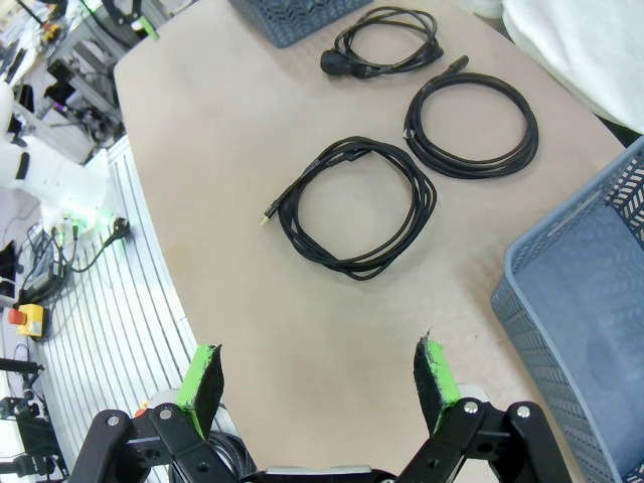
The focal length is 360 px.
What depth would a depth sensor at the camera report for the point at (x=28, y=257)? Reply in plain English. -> Maybe 77.3 cm.
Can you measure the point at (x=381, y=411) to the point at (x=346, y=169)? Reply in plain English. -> Roughly 27.9 cm.
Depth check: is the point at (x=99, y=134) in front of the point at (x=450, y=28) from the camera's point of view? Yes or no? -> no
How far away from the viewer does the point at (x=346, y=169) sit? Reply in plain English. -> The depth is 43.6 cm.
